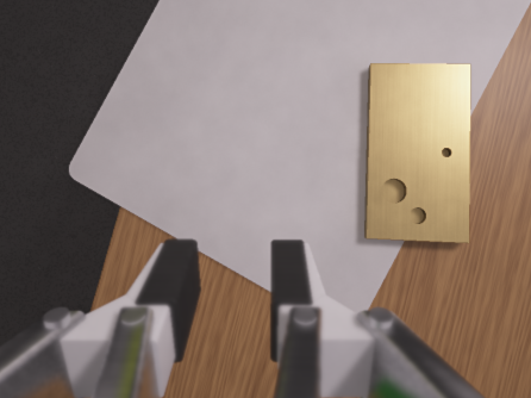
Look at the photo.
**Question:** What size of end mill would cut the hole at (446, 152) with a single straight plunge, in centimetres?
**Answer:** 0.8

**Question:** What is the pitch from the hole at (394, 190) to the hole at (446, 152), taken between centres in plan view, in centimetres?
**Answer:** 4.9

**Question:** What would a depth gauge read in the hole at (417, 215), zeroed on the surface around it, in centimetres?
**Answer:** 0.7

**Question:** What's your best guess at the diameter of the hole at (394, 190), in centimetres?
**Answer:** 1.9

